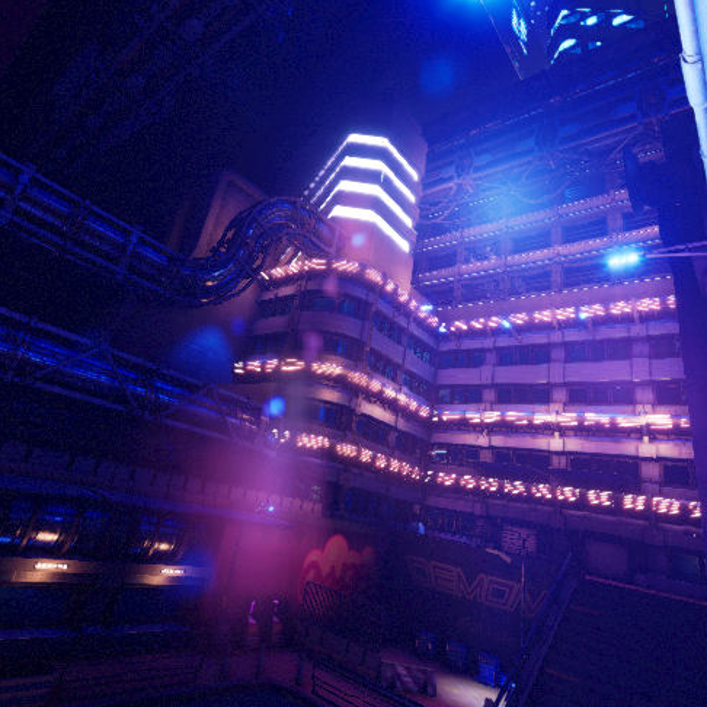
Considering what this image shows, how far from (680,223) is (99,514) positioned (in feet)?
94.2

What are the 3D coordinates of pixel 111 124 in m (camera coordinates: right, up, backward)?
(-13.81, 13.07, -24.50)

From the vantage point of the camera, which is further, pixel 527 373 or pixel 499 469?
pixel 527 373

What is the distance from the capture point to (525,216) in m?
47.8

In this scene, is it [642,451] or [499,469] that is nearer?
[642,451]

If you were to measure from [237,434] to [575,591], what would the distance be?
18.4m

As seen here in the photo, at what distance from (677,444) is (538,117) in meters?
33.5

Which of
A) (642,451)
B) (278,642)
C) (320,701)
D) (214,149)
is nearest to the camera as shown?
(320,701)

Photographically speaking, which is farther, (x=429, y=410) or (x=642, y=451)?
(x=429, y=410)

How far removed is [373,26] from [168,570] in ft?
223

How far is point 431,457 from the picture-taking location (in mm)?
38438

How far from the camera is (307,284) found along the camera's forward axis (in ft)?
109

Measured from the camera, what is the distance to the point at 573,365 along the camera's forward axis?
110ft

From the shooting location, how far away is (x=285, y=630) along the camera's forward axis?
82.5 feet

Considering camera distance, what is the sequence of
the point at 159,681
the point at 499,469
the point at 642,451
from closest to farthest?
1. the point at 159,681
2. the point at 642,451
3. the point at 499,469

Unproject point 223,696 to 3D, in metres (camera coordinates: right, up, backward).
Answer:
(-4.72, -12.07, -17.50)

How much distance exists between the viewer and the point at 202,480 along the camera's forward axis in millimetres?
21824

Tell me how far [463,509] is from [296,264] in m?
21.5

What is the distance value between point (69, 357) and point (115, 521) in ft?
22.4

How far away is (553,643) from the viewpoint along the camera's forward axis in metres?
21.9

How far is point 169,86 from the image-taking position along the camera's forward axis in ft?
68.5

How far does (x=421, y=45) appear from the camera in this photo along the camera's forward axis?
65856 mm

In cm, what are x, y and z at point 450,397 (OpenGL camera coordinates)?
(765, -336, -3870)
